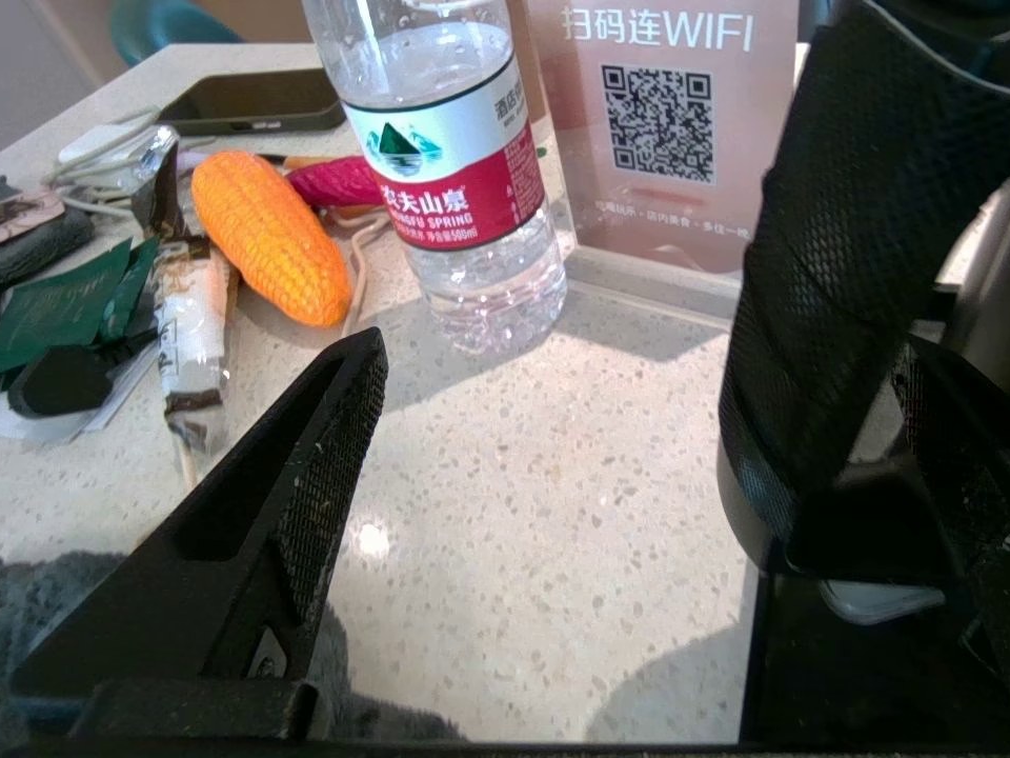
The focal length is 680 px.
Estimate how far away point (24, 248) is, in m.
0.400
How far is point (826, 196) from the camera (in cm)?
8.6
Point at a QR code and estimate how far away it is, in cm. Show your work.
Position in the image: (660, 98)
Edges: (658, 68), (658, 174)
Size in the image = 174 - 68 = 106 px
Physical size: about 4.1 cm
Distance from the camera = focal length * physical size / size in the image = 680 * 4.1 / 106 = 26.3 cm
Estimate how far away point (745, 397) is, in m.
0.114
